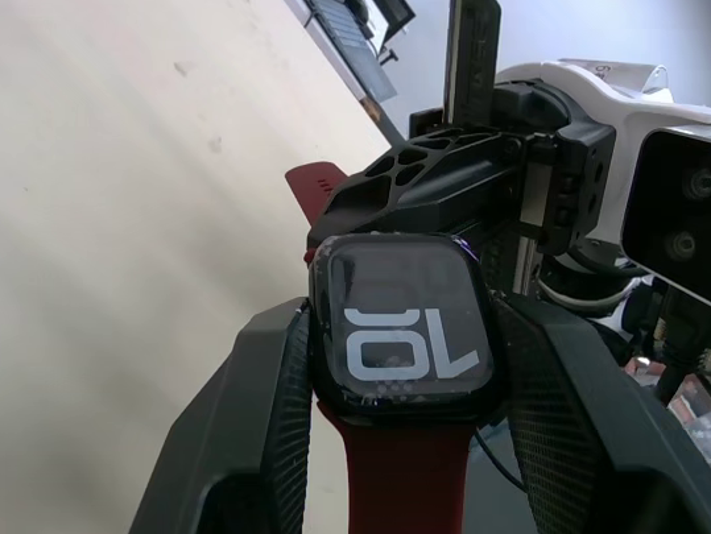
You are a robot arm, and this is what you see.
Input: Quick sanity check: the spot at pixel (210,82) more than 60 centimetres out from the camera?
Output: No.
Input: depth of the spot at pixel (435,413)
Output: 8.2 centimetres.
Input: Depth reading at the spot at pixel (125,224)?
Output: 19.9 centimetres.
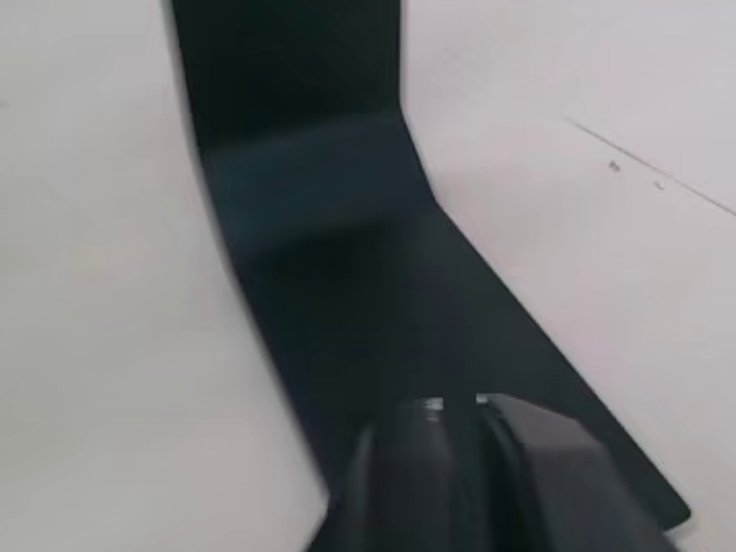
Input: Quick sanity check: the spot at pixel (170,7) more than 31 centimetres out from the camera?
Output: No.
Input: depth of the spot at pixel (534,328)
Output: 16.8 centimetres.
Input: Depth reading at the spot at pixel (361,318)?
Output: 17.0 centimetres.
